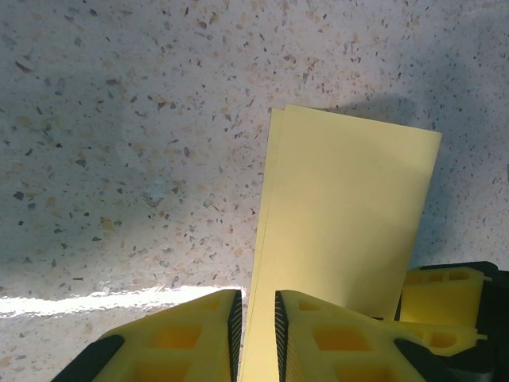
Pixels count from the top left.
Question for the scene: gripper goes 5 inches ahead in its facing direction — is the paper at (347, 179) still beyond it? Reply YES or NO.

NO

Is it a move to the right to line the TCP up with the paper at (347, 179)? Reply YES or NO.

YES

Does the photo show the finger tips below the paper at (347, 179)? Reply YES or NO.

YES

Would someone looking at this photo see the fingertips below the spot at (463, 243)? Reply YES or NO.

YES

